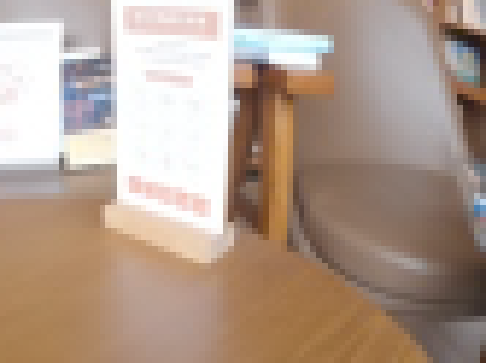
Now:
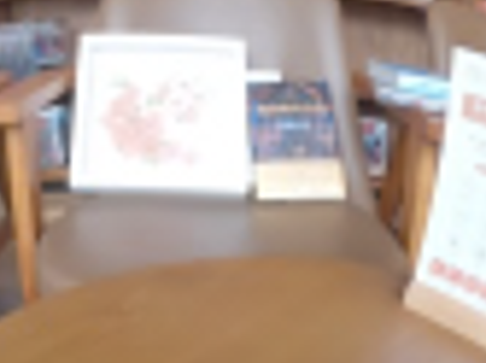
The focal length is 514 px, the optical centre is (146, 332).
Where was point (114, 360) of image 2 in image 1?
out of view
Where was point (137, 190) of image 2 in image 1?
out of view
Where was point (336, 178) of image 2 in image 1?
hidden
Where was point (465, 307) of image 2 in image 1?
[162, 218]
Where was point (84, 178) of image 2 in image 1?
out of view
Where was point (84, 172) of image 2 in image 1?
out of view
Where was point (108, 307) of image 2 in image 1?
out of view
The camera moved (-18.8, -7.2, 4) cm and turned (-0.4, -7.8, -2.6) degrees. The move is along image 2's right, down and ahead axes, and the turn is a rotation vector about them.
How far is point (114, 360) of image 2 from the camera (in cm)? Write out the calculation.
In image 1: out of view, so can't triangulate
Estimated depth ≈ 35.9 cm
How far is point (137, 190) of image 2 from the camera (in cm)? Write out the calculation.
In image 1: out of view, so can't triangulate
Estimated depth ≈ 83.0 cm
